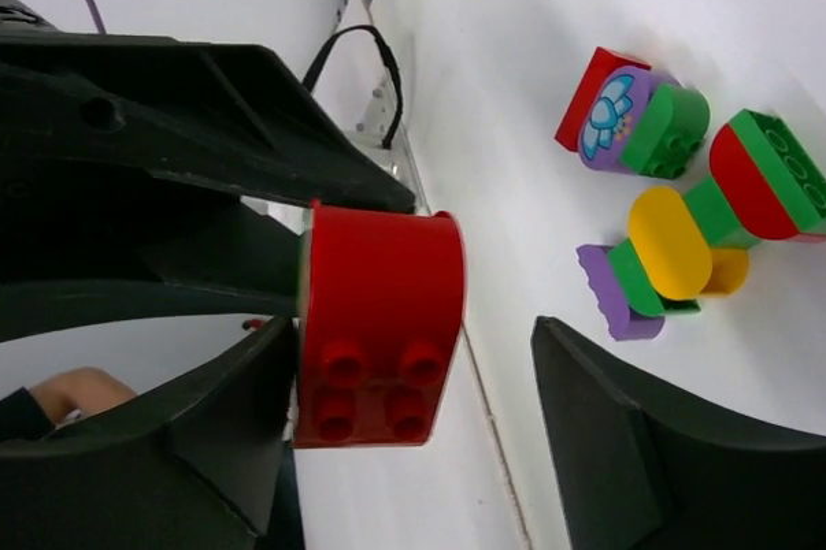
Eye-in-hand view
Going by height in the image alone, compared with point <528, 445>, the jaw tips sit higher.
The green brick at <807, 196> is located 184 mm from the end effector's fingertips.
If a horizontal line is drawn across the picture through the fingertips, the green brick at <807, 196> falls above it.
